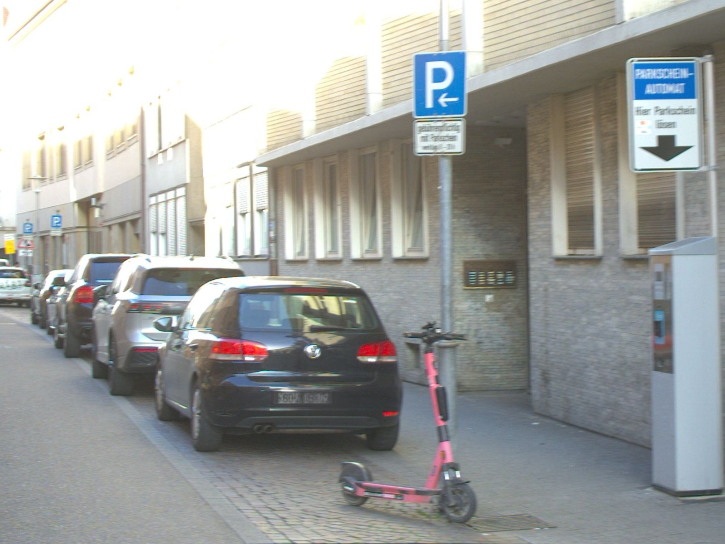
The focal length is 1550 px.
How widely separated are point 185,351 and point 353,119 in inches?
265

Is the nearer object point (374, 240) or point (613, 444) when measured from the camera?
point (613, 444)

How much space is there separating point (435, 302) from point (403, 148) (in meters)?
2.19

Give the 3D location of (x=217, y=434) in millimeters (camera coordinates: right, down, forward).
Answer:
(-1197, 1331, 12791)

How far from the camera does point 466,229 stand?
1781cm

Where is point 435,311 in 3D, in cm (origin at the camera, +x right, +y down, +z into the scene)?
(89, 48, 1902)

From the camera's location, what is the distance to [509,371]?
58.7 ft

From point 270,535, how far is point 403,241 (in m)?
11.2

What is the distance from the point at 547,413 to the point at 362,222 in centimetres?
631

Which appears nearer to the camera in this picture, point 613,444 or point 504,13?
point 613,444

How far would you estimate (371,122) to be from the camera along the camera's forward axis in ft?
62.0

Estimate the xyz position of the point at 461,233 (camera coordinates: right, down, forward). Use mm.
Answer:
(1148, -446, 18063)

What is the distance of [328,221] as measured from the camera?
23.3 meters

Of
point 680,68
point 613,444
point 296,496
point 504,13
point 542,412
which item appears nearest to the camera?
point 296,496

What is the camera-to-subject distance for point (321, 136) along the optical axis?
2155cm

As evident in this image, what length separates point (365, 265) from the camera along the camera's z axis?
71.0 ft

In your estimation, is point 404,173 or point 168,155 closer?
point 404,173

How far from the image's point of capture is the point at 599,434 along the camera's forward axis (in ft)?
45.7

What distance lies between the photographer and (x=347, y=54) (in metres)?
21.5

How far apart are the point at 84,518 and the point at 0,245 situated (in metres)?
67.6

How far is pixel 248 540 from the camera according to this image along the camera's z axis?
8.92 meters

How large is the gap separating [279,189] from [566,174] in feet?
41.0

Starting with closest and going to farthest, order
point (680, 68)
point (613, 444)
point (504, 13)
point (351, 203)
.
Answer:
point (680, 68), point (613, 444), point (504, 13), point (351, 203)
